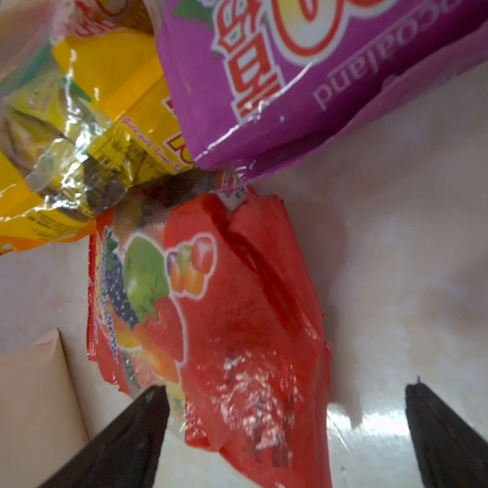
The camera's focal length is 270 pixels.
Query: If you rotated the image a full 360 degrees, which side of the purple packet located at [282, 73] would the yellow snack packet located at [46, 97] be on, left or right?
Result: left
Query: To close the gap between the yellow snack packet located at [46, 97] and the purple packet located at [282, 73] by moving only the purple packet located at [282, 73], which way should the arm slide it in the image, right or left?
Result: left
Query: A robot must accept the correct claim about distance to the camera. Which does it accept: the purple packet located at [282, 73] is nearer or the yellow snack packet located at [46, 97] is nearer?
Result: the purple packet is nearer
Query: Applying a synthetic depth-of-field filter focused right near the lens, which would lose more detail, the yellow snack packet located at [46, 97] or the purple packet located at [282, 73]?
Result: the yellow snack packet
